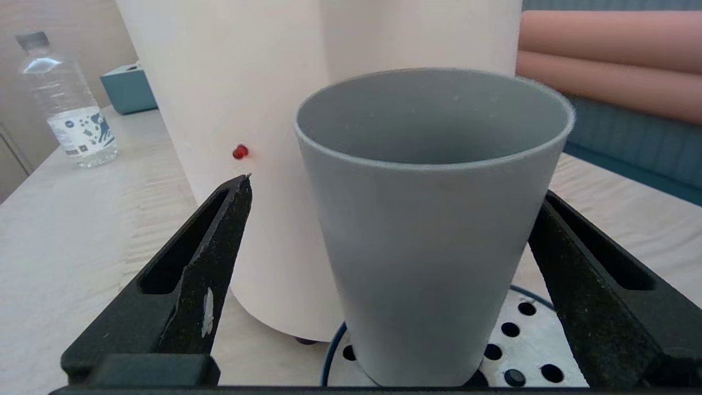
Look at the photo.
What's the front-to-back distance from the cup at [432, 219] to the point at [615, 42], relative to the camera? Report lengths in centimetres. Estimated 79 cm.
how far away is the point at [392, 193] from the camera in this shot
Report lengths in centimetres. The depth is 7 cm.
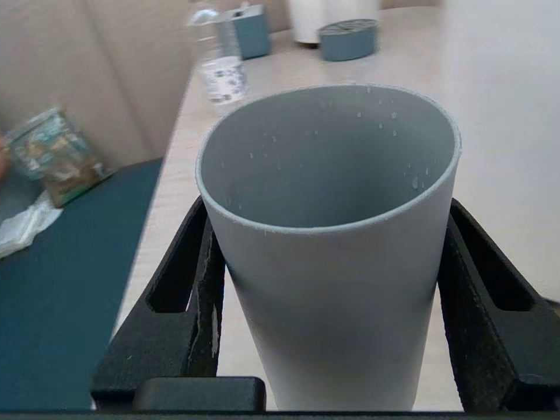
What's the front-to-back distance from the point at [500, 290] to the point at [48, 376], relative to the camera? Report lengths in centimetres. Estimated 53 cm.
how far away is the cup at [328, 234] from the camera in this shot
Report lengths in centimetres. The depth is 7 cm.
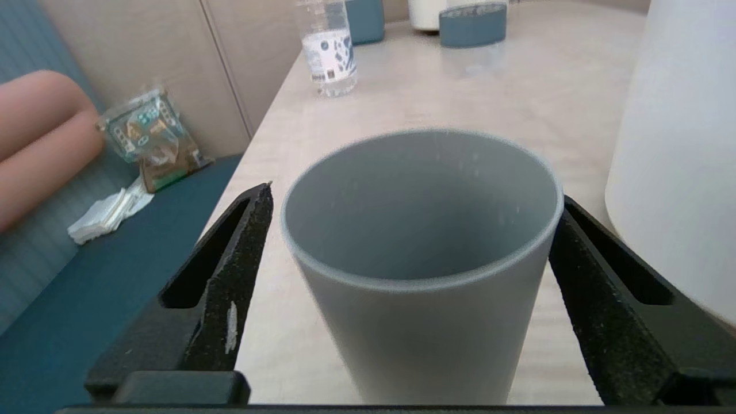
What's the front-to-back distance from the cup at [422, 259] to the point at [456, 77], relative to the camera? Report lengths in centimetres. Estimated 38 cm.
how far away is the point at [80, 282] from the camera in this shot
Report lengths in centimetres. The depth is 75 cm.
